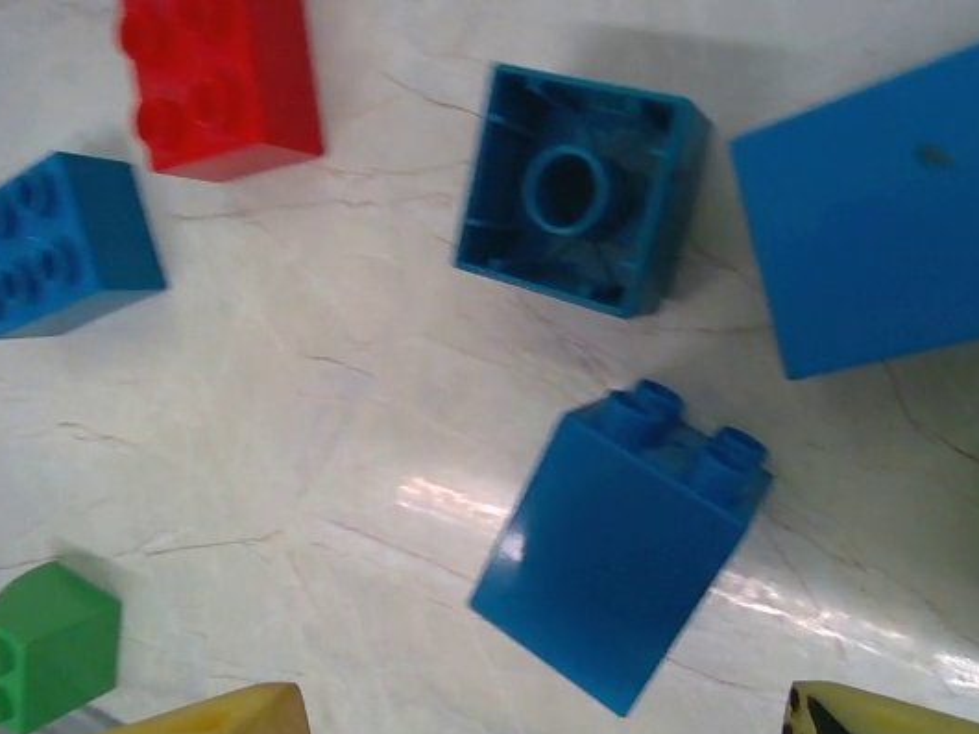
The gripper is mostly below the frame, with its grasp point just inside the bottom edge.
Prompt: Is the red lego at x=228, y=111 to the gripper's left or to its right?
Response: left

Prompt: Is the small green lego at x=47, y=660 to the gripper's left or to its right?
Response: left

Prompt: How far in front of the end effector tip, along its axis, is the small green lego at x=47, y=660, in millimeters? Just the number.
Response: 82

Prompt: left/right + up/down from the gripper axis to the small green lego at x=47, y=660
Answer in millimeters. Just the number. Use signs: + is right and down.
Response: (-135, 67)

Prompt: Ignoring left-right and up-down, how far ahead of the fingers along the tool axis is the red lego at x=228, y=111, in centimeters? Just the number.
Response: 8.2

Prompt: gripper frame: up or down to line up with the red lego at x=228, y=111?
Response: up

